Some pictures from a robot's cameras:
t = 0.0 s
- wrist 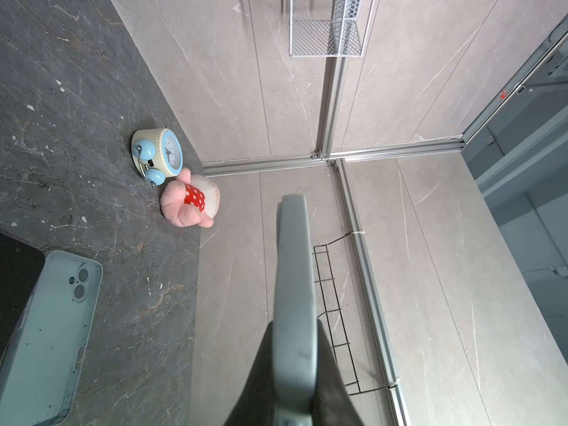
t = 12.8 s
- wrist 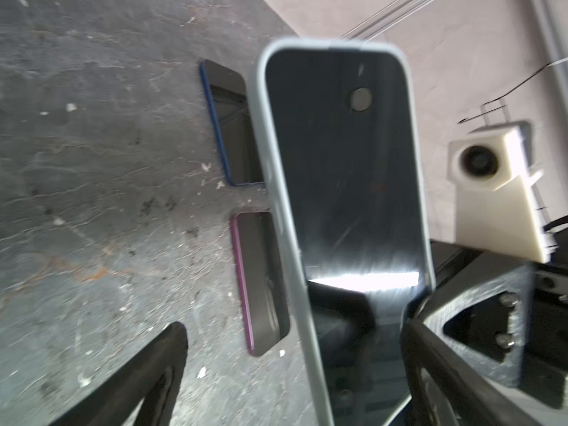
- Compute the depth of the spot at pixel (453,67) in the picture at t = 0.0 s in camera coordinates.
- 0.583 m
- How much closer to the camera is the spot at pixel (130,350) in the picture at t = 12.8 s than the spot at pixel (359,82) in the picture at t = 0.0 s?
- 0.422 m
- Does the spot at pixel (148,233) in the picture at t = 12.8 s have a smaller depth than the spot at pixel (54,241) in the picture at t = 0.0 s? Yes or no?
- yes
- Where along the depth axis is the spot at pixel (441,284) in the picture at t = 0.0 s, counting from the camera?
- 0.680 m
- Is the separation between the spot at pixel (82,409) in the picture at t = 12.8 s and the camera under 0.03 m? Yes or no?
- no
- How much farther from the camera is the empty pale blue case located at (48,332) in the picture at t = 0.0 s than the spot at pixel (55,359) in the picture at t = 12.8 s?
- 0.107 m
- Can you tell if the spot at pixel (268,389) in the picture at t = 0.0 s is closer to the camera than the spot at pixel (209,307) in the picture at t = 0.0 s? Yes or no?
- yes
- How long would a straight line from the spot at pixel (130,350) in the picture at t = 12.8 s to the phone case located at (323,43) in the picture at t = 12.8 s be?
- 0.212 m
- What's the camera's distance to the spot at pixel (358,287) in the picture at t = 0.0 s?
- 0.685 m
